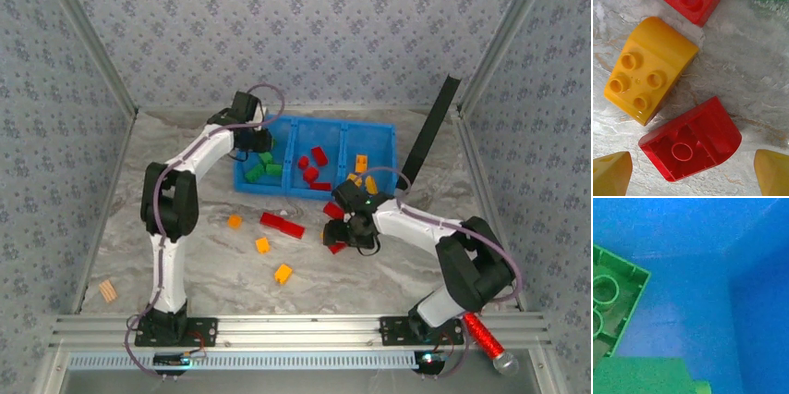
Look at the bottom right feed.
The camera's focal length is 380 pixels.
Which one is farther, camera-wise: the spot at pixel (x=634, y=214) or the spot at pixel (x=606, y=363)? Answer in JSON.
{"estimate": "spot at pixel (x=634, y=214)"}
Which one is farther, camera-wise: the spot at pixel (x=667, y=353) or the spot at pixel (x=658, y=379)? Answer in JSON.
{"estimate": "spot at pixel (x=667, y=353)"}
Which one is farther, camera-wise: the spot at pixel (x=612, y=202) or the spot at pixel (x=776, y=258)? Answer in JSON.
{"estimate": "spot at pixel (x=776, y=258)"}
